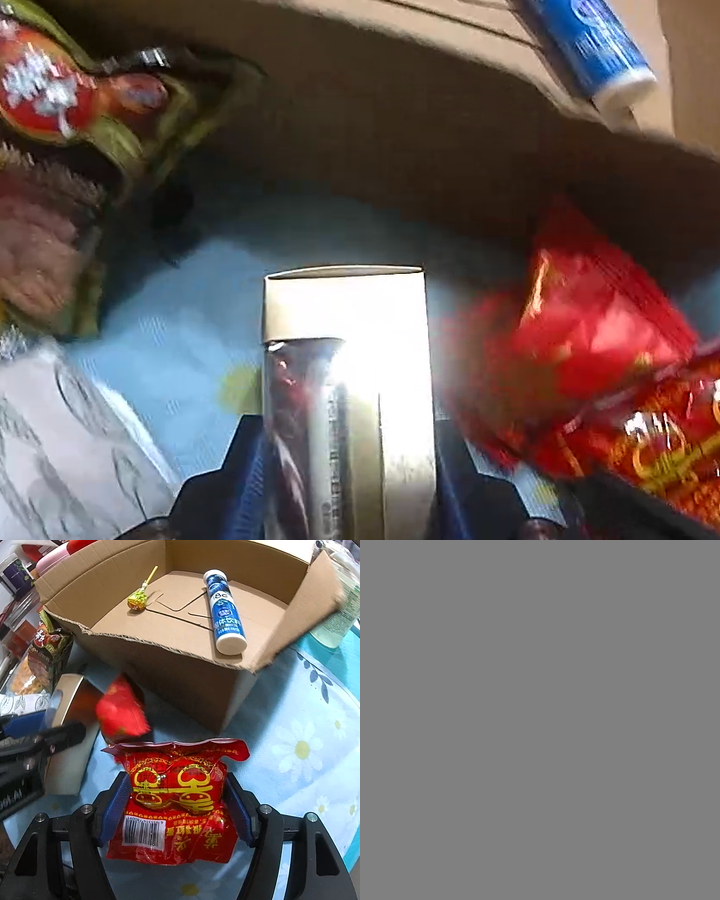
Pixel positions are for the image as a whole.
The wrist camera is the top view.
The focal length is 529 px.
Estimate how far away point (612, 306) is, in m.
0.11
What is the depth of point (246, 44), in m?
0.10
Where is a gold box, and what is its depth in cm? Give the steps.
Location: (351, 445)
Edge pixels: (266, 494), (437, 487)
Size in the image = √((437 - 266)² + (494 - 487)²) = 171 px
Actual size ≈ 3.2 cm
Distance from the camera = focal length · actual size / size in the image = 529 · 3.2 / 171 = 9.9 cm
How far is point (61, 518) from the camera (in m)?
0.09
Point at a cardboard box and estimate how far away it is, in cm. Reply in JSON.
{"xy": [414, 100], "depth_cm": 10.3}
